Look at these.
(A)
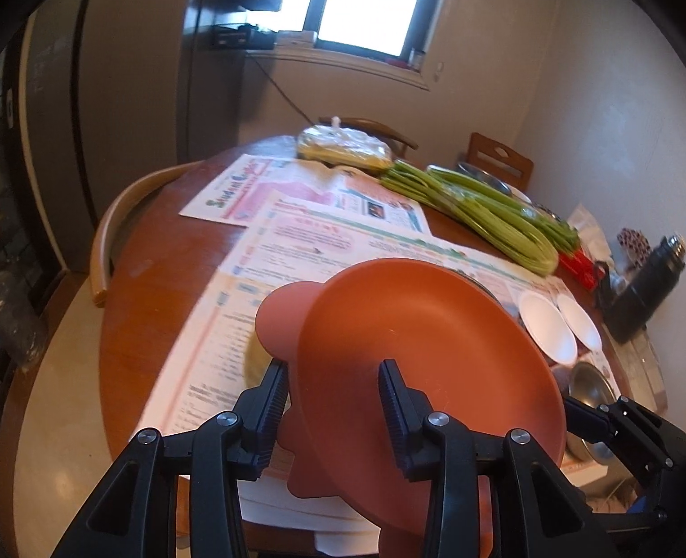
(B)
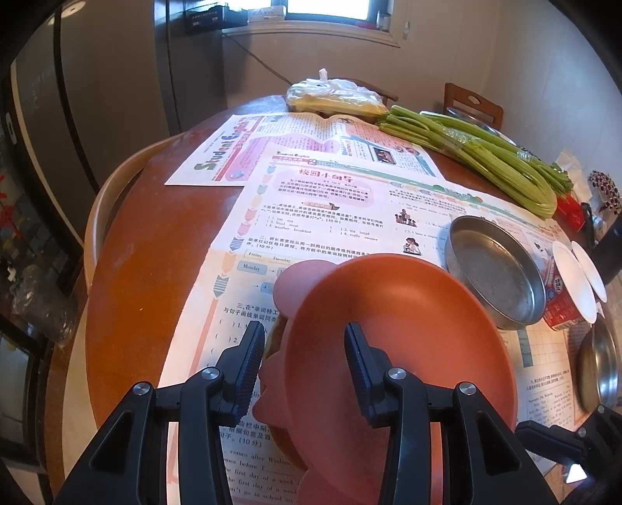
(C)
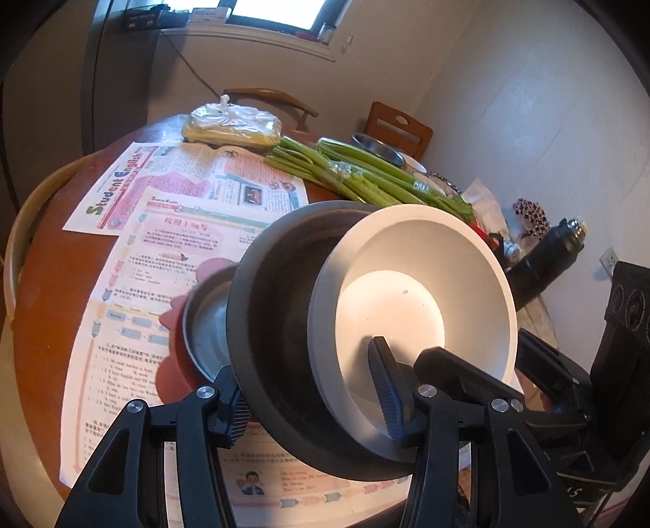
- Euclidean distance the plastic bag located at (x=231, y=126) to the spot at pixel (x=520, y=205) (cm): 92.6
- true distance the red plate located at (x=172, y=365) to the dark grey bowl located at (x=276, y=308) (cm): 11.2
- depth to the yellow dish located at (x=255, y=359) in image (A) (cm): 18.8
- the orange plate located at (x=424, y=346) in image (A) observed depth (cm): 13.6
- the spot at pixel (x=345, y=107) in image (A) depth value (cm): 120.7
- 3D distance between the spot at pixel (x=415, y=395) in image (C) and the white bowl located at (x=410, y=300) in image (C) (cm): 6.9
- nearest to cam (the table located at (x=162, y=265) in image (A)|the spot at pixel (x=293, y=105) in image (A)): table located at (x=162, y=265) in image (A)
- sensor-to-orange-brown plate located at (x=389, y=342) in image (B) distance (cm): 13.0
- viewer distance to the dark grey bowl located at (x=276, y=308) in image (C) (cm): 10.3
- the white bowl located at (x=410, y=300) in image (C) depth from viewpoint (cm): 13.7
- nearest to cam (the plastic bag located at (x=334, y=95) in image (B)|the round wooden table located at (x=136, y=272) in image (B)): round wooden table
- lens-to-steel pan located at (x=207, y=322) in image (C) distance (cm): 20.1
